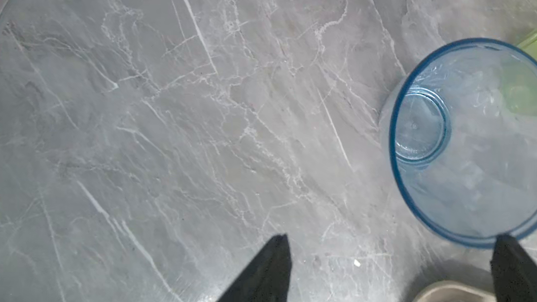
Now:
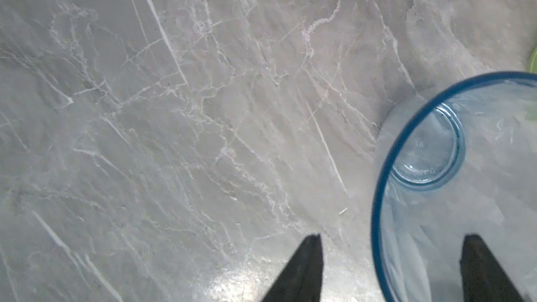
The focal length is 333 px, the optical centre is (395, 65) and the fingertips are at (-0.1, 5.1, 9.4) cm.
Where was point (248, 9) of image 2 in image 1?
[270, 12]
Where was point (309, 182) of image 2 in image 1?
[319, 159]
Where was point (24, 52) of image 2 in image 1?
[78, 44]
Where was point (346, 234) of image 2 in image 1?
[350, 204]
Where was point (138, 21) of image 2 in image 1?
[177, 20]
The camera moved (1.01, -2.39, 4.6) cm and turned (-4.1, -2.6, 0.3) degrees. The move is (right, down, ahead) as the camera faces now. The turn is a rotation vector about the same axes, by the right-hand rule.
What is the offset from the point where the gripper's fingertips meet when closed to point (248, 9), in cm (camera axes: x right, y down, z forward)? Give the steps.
In image 1: (270, 12)
Lens distortion: small
Corrected for the turn = (270, 12) rotated by (4.1, 2.6, -0.3) degrees = (285, -11)
Shift in x = 285 − 248 = 37 px
Pixels from centre = 285 − 395 = -110 px
Depth = (focal length × move right − pixels from centre × move ahead) ÷ shift = (333 × 1.01 − (-110) × 4.6) ÷ 37 = (336.33 − (-506)) ÷ 37 = 842.33 ÷ 37 = 22.8 cm
Right of the camera ≈ -10.0 cm
Down from the camera ≈ -3.6 cm
Offset = (right, down, depth) − fingertips = (-10.0, -3.6, 22.8) − (-0.1, 5.1, 9.4) = (-9.9, -8.7, 13.4) cm
Would closing now pinch that exact spot? no
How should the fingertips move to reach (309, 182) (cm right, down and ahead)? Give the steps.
In image 1: (319, 159)
Lens distortion: small
Corrected for the turn = (319, 159) rotated by (4.1, 2.6, -0.3) degrees = (336, 133)
Shift in y = 133 − 182 = -49 px
Pixels from centre = 133 − 65 = 68 px
Depth = (focal length × move down − pixels from centre × move ahead) ÷ shift = (333 × (-2.39) − 68 × 4.6) ÷ (-49) = (-795.87 − 312.8) ÷ (-49) = -1108.67 ÷ (-49) = 22.6 cm
Right of the camera ≈ -5.8 cm
Down from the camera ≈ 7.4 cm
Offset = (right, down, depth) − fingertips = (-5.8, 7.4, 22.6) − (-0.1, 5.1, 9.4) = (-5.7, 2.3, 13.2) cm
Would closing now pinch that exact spot? no
